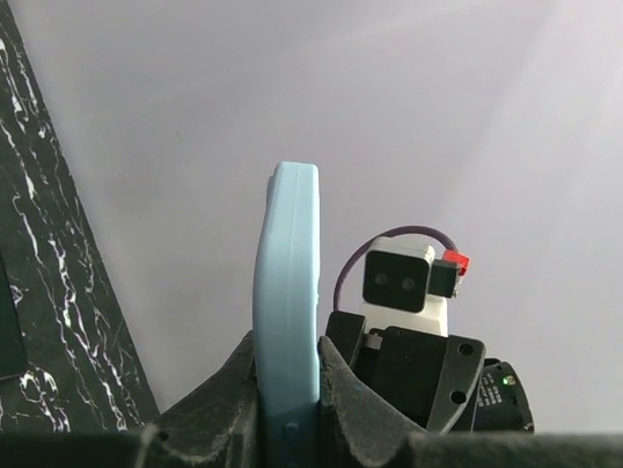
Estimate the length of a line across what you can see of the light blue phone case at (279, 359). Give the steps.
Physical size ~ 1.2 cm
Edge pixels: (255, 359), (319, 359)
Size in pixels = 319 - 255 = 64 px
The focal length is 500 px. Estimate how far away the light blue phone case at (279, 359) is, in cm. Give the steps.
Depth = focal length * physical size / size in pixels = 500 * 1.2 / 64 = 9.4 cm
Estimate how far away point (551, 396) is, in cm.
78.0
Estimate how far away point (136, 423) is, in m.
0.692
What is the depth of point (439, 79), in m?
0.680
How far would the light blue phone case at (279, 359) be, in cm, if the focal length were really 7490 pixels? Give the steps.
Depth = focal length * physical size / size in pixels = 7490 * 1.2 / 64 = 140.4 cm
